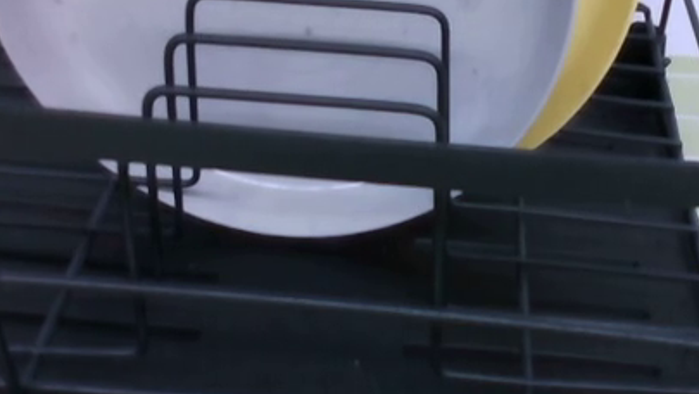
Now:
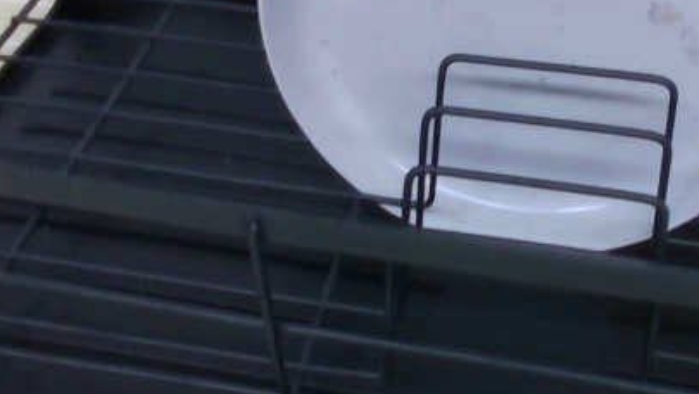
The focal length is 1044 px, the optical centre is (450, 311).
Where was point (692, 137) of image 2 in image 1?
[474, 93]
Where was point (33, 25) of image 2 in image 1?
out of view
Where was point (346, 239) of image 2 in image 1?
[52, 132]
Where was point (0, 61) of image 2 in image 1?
out of view
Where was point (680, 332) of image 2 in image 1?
[482, 304]
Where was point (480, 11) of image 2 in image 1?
out of view
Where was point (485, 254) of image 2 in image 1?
[224, 137]
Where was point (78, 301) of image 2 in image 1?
out of view
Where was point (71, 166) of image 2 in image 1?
out of view
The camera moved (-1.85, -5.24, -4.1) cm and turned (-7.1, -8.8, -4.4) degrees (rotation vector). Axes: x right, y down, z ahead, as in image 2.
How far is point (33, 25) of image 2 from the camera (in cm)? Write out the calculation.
Match in image 1: out of view, so can't triangulate
Estimated depth ≈ 50.0 cm
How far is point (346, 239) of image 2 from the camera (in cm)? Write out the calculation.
Match in image 1: (52, 132)
Lens distortion: small
Without the rotation = (52, 132) rotated by (7.1, 8.8, 4.4) degrees = (237, -18)
Shift in y = -18 - 239 = -257 px
Pixels from centre = -18 - 311 = -329 px
Depth = (focal length × move down - pixels from centre × move ahead) / shift = (1044 × (-5.24) - (-329) × (-4.1)) / (-257) = (-5470.56 - 1348.9) / (-257) = -6819.46 / (-257) = 26.5 cm
